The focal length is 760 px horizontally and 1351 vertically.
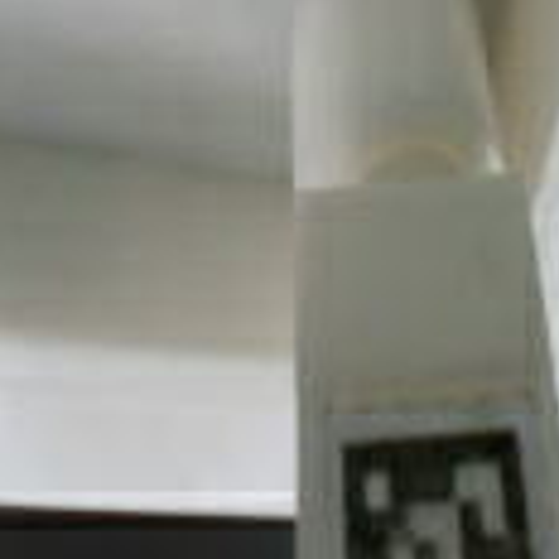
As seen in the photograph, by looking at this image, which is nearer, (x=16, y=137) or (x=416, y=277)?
(x=416, y=277)

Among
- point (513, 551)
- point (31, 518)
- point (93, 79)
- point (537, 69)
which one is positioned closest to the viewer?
point (513, 551)

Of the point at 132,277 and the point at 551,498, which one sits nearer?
the point at 551,498

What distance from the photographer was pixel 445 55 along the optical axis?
0.360ft

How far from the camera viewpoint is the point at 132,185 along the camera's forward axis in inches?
5.48

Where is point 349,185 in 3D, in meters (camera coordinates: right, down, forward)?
(0.010, -0.007, 0.105)

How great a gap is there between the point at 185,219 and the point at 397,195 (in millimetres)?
50

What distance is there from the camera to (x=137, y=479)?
0.140 meters

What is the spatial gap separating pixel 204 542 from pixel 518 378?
0.130 metres

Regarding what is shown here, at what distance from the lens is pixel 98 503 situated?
142 mm

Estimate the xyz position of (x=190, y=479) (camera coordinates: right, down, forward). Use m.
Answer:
(-0.016, 0.020, 0.140)

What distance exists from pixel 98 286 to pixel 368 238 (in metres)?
0.052

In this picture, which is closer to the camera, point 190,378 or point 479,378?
point 479,378

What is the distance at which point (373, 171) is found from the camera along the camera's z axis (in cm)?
10.4

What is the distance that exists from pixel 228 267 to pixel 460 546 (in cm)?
6.3

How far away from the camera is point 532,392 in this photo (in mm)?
87

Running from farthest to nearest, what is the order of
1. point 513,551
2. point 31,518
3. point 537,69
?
point 31,518
point 537,69
point 513,551

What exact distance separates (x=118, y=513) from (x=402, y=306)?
12.3cm

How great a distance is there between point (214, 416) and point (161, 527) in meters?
0.074

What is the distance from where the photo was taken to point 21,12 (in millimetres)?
129

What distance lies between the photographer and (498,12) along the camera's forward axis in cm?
12.7

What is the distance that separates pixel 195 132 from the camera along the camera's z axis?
0.139m

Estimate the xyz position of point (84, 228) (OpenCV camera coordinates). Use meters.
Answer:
(-0.032, -0.005, 0.134)
